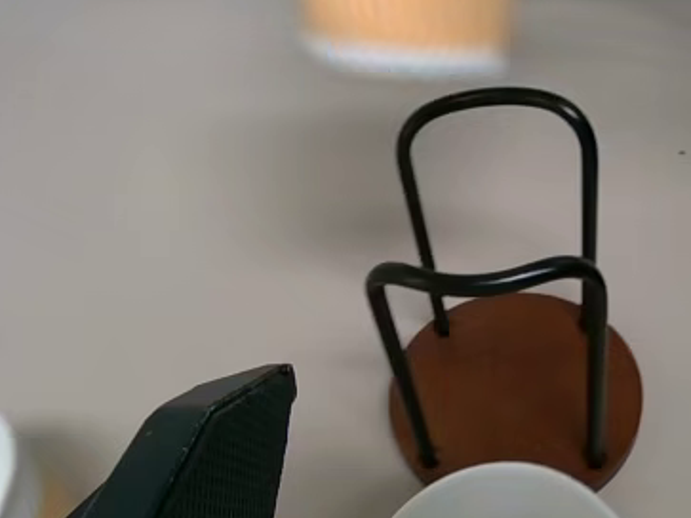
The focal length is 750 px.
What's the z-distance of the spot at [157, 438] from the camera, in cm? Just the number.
7.8
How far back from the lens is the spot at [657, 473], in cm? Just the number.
23.9
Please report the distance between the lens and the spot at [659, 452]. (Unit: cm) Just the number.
24.3
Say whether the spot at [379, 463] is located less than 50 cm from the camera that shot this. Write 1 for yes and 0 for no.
1
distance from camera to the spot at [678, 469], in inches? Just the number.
9.4
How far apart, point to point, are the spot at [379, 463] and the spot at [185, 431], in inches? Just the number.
7.9
